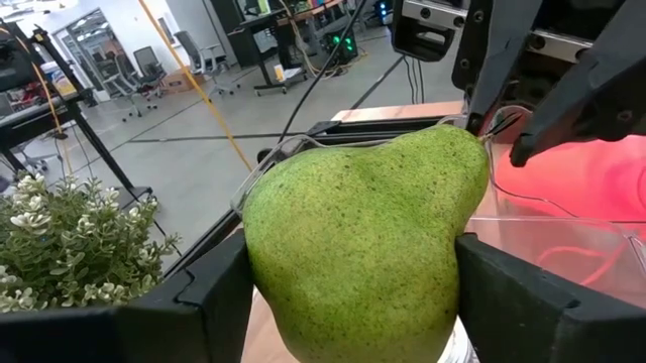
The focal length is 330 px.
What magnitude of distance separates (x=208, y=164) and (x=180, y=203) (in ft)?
1.999

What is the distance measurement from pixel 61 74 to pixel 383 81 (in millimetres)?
2857

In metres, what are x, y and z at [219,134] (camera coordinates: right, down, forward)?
(-1.228, -0.579, 3.777)

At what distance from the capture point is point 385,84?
360.0 cm

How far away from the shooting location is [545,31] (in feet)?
0.508

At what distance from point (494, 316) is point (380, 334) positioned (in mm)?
27

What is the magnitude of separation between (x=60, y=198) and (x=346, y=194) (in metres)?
0.269

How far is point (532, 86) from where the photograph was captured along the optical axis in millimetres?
178

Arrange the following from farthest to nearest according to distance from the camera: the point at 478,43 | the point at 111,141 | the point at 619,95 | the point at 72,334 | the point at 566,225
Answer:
the point at 111,141
the point at 566,225
the point at 478,43
the point at 619,95
the point at 72,334

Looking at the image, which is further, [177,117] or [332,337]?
[177,117]

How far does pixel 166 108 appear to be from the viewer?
17.689 ft

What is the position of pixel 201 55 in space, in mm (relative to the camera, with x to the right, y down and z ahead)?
(-2090, -2165, 5462)

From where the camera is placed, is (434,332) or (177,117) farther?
(177,117)

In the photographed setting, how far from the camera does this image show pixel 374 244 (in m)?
0.084

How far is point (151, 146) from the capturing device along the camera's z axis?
4190mm

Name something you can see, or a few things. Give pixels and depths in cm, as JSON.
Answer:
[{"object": "pear", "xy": [364, 251], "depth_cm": 8.4}]

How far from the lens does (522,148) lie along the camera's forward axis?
0.396 feet

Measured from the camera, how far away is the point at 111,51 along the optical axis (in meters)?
5.082
